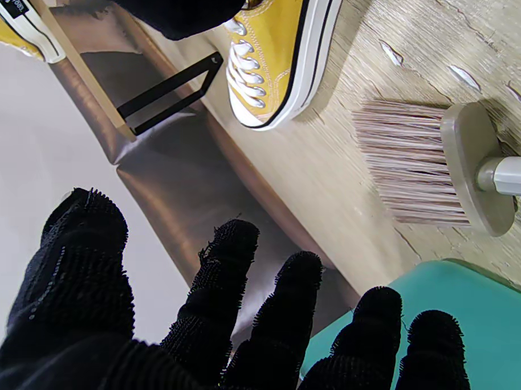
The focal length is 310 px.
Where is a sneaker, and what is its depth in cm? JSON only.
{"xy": [281, 30], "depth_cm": 18.3}
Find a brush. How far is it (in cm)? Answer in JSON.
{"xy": [448, 181], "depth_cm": 16.6}
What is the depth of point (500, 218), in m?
0.157
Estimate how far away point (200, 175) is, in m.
0.563
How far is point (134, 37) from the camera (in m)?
0.707
